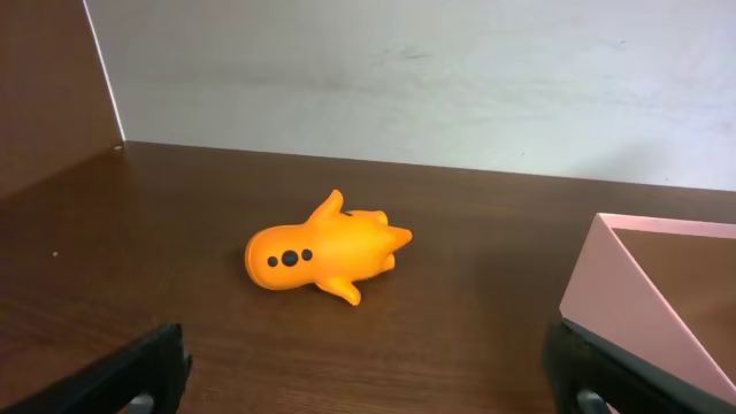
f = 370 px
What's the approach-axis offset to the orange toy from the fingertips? Looks like 8.0 in.
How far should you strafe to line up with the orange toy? It comes to 1.3 in left.
